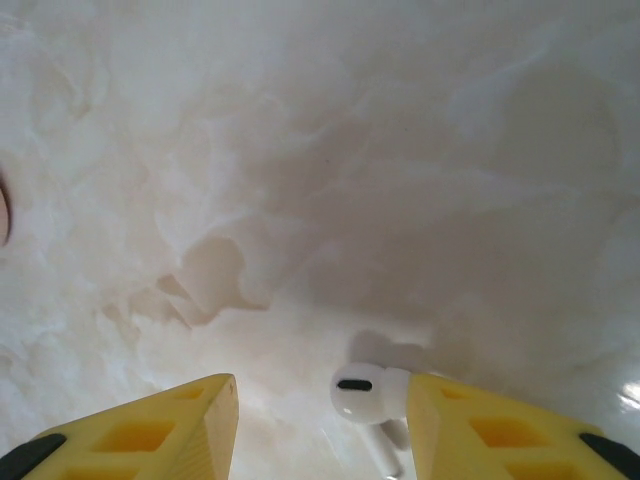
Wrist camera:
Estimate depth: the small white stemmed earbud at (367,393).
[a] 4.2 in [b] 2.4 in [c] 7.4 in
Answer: a
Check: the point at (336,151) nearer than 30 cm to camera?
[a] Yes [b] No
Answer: a
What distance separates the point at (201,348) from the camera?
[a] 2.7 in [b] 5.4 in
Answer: b
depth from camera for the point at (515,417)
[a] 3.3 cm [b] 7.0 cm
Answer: b
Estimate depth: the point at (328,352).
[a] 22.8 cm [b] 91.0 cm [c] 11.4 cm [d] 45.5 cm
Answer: c
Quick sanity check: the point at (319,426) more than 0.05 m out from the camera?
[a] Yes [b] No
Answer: a
